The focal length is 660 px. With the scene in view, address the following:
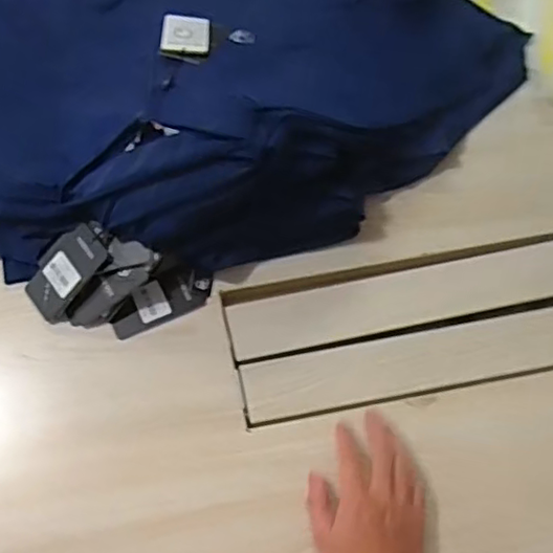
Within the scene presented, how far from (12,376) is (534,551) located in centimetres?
52.2

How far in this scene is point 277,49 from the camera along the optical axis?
0.74 m

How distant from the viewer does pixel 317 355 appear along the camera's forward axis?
2.161 ft

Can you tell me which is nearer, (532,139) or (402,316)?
(402,316)

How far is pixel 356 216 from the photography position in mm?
694

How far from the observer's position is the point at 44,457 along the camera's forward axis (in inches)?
23.58

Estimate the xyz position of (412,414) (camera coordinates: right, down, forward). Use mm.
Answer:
(131, 135, 639)

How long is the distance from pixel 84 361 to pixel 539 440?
17.84 inches

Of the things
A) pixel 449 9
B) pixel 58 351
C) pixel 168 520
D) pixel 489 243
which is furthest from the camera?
pixel 449 9

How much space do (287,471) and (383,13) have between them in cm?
52.1

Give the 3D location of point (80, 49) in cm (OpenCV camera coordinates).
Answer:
(-21.7, -24.8, 73.5)

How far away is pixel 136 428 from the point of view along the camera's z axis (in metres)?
0.61

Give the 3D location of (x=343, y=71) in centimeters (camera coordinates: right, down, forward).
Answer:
(7.1, -22.1, 74.5)

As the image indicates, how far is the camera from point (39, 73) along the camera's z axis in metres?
0.71

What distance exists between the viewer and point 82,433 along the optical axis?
611 millimetres

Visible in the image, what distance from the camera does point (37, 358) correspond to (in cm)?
63.5

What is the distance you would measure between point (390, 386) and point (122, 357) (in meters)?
0.27

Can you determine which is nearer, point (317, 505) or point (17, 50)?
point (317, 505)

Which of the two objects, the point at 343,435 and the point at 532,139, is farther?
the point at 532,139

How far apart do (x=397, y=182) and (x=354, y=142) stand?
0.10m

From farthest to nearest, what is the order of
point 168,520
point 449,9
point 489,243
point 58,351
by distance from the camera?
1. point 449,9
2. point 489,243
3. point 58,351
4. point 168,520

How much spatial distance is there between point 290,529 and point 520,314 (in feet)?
1.05

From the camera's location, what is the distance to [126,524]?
57.4 cm
